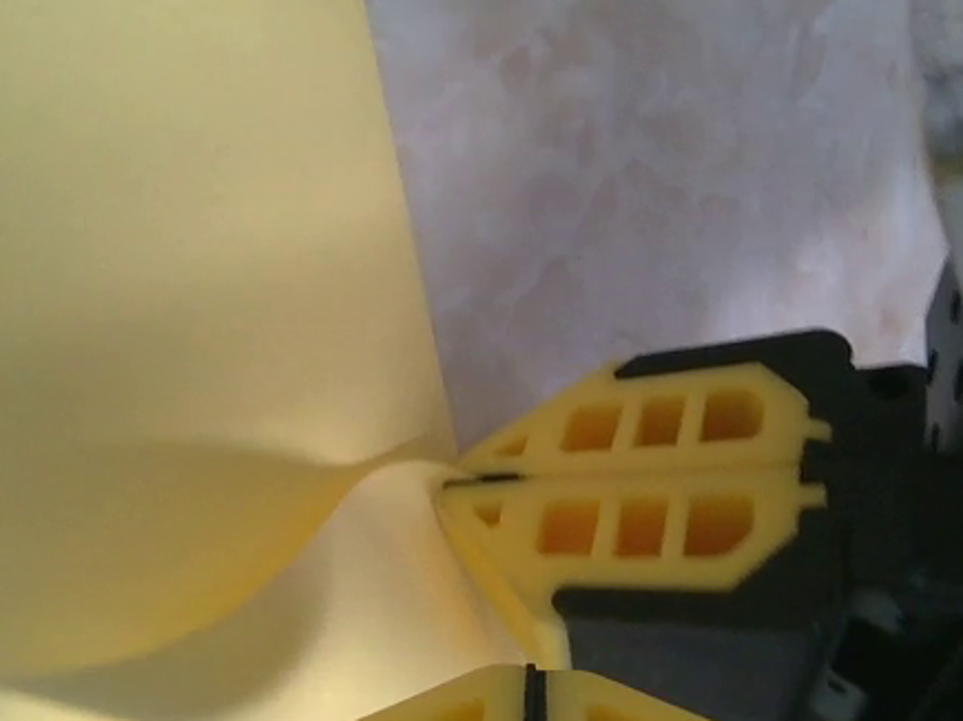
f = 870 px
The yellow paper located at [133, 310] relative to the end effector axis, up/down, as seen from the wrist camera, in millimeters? up: 32
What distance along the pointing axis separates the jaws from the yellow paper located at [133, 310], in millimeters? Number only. 38
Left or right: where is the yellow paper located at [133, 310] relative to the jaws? left
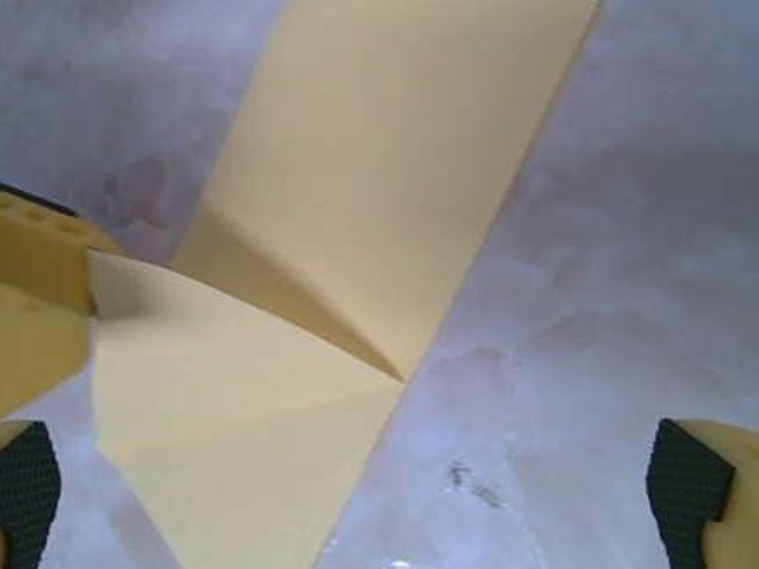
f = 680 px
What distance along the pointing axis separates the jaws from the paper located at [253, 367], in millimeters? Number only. 89
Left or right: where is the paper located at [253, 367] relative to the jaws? left
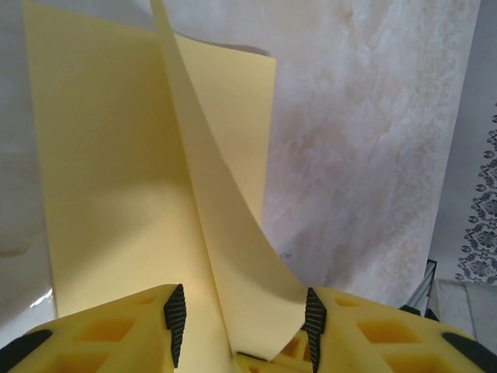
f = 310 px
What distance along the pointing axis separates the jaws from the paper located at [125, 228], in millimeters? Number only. 23
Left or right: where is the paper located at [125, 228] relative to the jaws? left
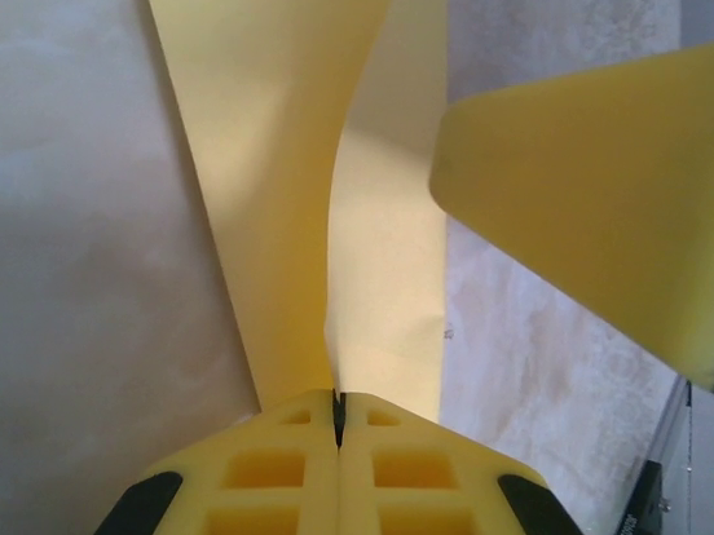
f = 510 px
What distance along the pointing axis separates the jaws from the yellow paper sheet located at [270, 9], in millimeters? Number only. 37
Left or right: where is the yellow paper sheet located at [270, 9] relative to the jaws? left
